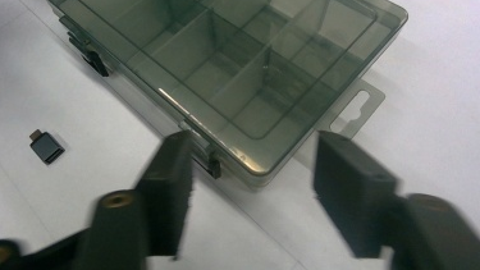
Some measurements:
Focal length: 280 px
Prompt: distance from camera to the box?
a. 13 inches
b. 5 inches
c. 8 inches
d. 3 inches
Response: c

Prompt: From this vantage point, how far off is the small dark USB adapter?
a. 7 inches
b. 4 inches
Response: a

